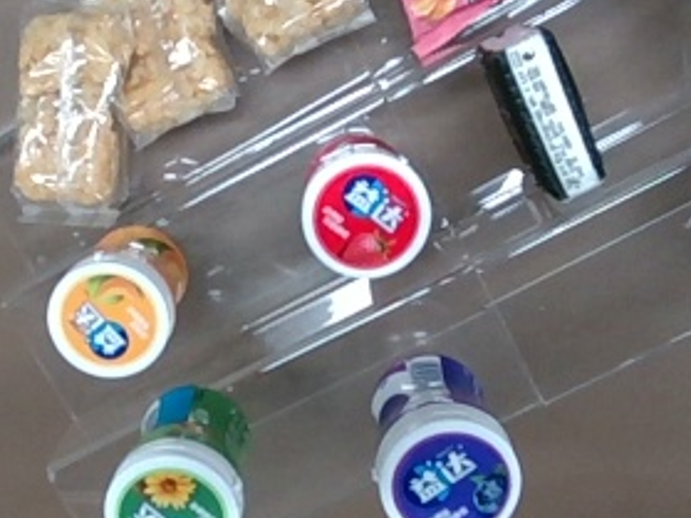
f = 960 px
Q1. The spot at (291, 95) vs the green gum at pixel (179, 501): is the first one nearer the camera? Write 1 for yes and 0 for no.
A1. 0

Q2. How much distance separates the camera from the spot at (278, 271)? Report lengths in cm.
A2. 58.2cm.

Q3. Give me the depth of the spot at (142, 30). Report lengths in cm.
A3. 51.0cm.

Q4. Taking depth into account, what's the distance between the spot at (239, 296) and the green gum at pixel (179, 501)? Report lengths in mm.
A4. 229mm.

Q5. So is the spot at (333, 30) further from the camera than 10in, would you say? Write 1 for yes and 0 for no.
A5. 1

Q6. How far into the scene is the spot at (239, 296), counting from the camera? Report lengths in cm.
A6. 58.5cm.

